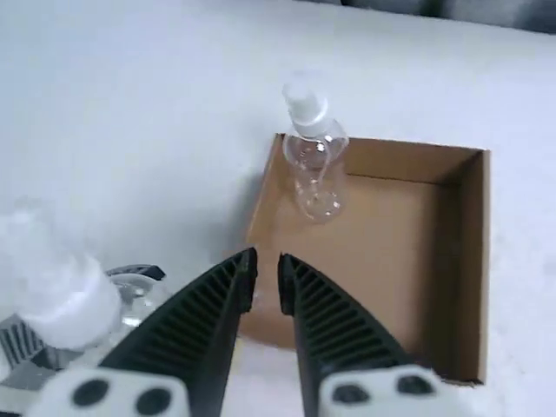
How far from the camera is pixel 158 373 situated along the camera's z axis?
0.081 metres

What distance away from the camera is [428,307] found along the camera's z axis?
0.930ft

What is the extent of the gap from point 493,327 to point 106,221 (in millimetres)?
321

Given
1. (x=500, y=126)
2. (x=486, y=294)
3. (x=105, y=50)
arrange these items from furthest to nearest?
1. (x=105, y=50)
2. (x=500, y=126)
3. (x=486, y=294)

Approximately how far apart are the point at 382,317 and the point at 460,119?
0.185 metres

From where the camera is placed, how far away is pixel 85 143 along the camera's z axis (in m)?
0.396

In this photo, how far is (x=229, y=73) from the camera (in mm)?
408

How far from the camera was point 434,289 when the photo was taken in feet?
0.947

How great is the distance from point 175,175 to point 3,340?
0.229 m

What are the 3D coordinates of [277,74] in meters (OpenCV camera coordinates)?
(-0.009, -0.136, 0.397)

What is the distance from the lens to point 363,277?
0.300 m

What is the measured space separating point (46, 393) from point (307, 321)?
0.186ft

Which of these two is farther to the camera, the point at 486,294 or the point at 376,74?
the point at 376,74

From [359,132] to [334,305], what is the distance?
0.270 meters

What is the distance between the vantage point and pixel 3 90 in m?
0.453

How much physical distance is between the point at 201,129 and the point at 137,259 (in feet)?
0.450

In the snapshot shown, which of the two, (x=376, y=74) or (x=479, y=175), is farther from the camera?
(x=376, y=74)

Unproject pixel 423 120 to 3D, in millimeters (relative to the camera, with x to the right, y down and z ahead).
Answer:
(121, -78, 347)

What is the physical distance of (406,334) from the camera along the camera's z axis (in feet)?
0.907

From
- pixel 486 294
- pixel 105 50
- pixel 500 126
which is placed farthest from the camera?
pixel 105 50

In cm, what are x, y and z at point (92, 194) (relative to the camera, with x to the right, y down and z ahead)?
(-18.0, -1.4, 36.6)

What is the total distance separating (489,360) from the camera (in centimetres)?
26.4
